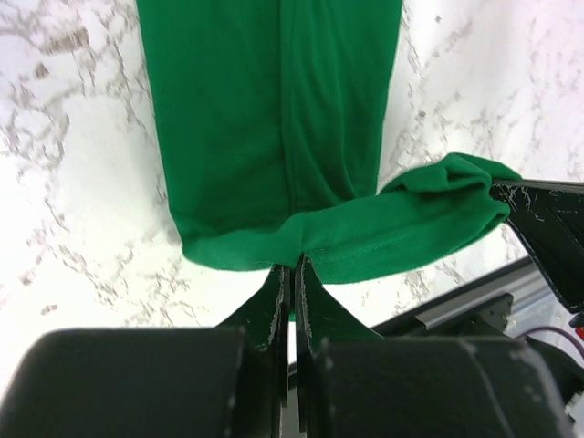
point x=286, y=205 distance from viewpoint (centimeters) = 28.7
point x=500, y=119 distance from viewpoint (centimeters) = 39.7
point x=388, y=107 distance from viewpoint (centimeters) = 31.7
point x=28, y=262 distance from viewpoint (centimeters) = 22.3
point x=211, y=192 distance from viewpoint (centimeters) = 25.7
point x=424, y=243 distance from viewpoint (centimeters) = 16.9
